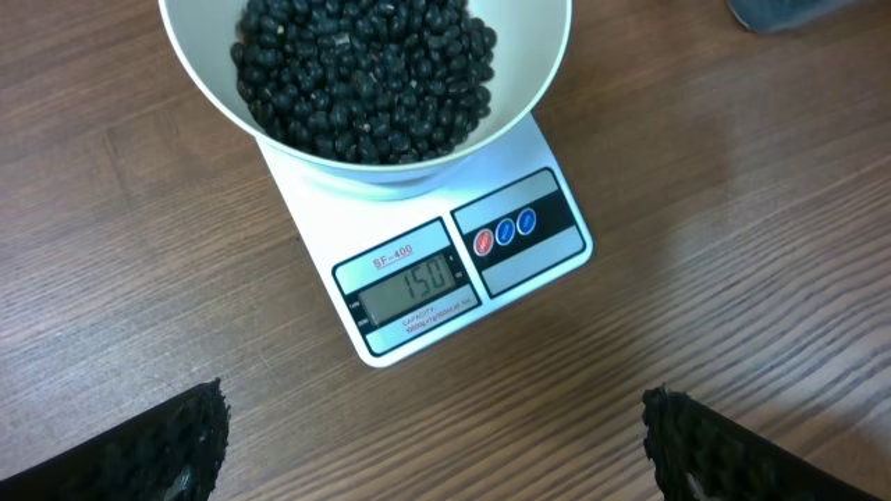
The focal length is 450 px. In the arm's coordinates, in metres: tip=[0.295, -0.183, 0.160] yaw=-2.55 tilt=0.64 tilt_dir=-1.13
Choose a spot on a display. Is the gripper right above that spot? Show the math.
Display: at (425, 280)
Going straight down, the gripper lands at: (411, 359)
Gap right in the image: about 0.006 m
Gap up in the image: about 0.044 m
Image right, in the arm's axes = (cos(yaw), sin(yaw)) = (cos(-2.55), sin(-2.55)) = (-0.830, -0.558)
Image up, in the arm's axes = (-sin(yaw), cos(yaw)) = (0.558, -0.830)
Move = gap right * image right + gap up * image up = 0.006 * (-0.830, -0.558) + 0.044 * (0.558, -0.830) = (0.020, -0.040) m
New position = tip + move = (0.295, -0.183) + (0.020, -0.040) = (0.315, -0.223) m
Distance to move = sqrt(0.020^2 + (-0.040)^2) = 0.045 m
Lined up (within 0.02 m)? 0.045 >= 0.02, so no
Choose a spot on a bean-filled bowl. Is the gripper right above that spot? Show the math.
Bean-filled bowl: at (376, 85)
Going straight down, the gripper lands at: (411, 359)
Gap right in the image: about -0.024 m
Gap up in the image: about 0.142 m
Image right, in the arm's axes = (cos(yaw), sin(yaw)) = (cos(-2.55), sin(-2.55)) = (-0.830, -0.558)
Image up, in the arm's axes = (-sin(yaw), cos(yaw)) = (0.558, -0.830)
Move = gap right * image right + gap up * image up = -0.024 * (-0.830, -0.558) + 0.142 * (0.558, -0.830) = (0.099, -0.104) m
New position = tip + move = (0.295, -0.183) + (0.099, -0.104) = (0.394, -0.287) m
Distance to move = sqrt(0.099^2 + (-0.104)^2) = 0.144 m
Lined up (within 0.02 m)? 0.144 >= 0.02, so no
